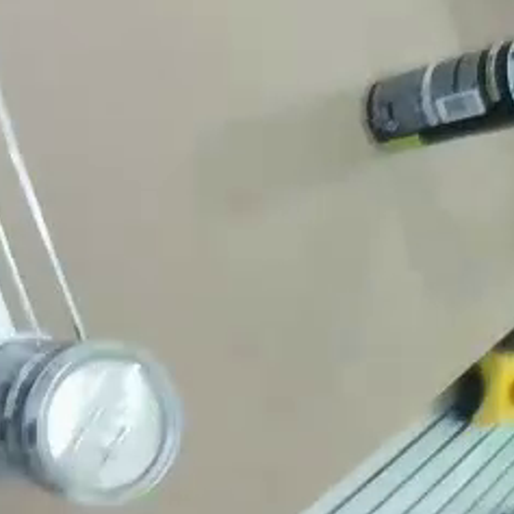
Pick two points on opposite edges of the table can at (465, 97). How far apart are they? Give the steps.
Actual span: about 5.3 cm
Edges: (457, 57), (473, 134)
Span in the image = sqrt((473 - 457)^2 + (134 - 57)^2) = 79 px
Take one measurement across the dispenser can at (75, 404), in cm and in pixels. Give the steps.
Actual span: about 5.1 cm
Edges: (36, 478), (108, 344)
Span in the image = sqrt((108 - 36)^2 + (478 - 344)^2) = 152 px
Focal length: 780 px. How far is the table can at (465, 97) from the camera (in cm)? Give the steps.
Depth = focal length * actual span / span in the image = 780 * 5.3 / 79 = 52.3 cm
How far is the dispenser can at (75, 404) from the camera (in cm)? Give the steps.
Depth = focal length * actual span / span in the image = 780 * 5.1 / 152 = 26.2 cm
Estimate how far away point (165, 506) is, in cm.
43.7
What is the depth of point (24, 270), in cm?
37.9
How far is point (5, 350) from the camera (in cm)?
28.2
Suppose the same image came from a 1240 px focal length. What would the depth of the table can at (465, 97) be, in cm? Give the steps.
Depth = focal length * actual span / span in the image = 1240 * 5.3 / 79 = 83.2 cm
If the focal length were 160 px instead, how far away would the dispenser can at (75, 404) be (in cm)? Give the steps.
Depth = focal length * actual span / span in the image = 160 * 5.1 / 152 = 5.4 cm
